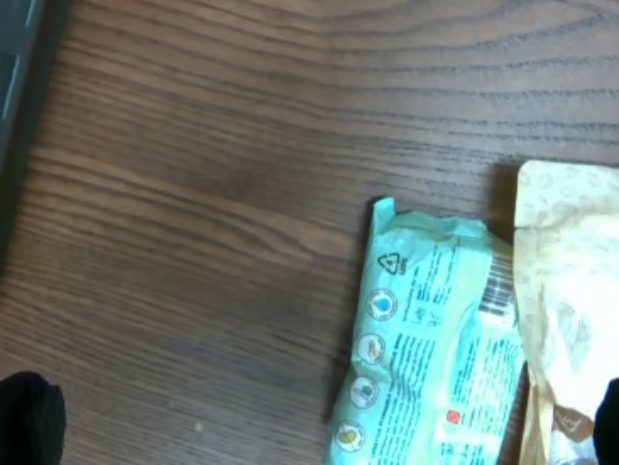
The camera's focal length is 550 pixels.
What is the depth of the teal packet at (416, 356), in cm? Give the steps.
Real span ≈ 7.0 cm
Edges: (354, 344), (518, 376)
Span in pixels = √((518 − 354)² + (376 − 344)²) = 167 px
Depth = focal length × real span / span in pixels = 550 × 7.0 / 167 = 23.1 cm
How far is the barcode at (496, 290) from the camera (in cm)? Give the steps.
Real span ≈ 2.4 cm
Edges: (496, 254), (496, 313)
Span in pixels = 313 − 254 = 59 px
Depth = focal length × real span / span in pixels = 550 × 2.4 / 59 = 22.4 cm
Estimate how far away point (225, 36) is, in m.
0.25
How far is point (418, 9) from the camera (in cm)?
23.9
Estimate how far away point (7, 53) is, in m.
0.20
